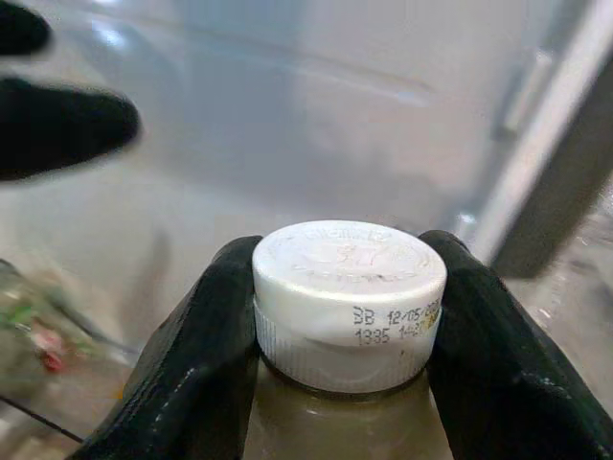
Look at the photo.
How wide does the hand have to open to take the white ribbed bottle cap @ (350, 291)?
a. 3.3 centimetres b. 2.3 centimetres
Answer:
a
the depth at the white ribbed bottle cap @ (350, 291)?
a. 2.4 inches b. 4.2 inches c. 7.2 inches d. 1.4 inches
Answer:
a
